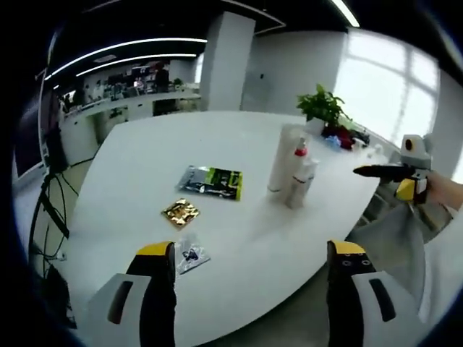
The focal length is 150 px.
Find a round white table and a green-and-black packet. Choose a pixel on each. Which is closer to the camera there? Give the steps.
Round white table: pixel (145, 159), depth ≈ 43.2 cm
Green-and-black packet: pixel (211, 181), depth ≈ 39.0 cm
Comparison: 39.0 < 43.2
Closer to the camera: green-and-black packet
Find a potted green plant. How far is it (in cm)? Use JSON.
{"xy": [323, 107], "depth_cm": 90.7}
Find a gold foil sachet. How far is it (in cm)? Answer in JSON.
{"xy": [180, 212], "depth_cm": 29.3}
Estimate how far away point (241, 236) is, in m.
0.273
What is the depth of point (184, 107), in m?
2.893
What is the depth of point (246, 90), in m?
3.214
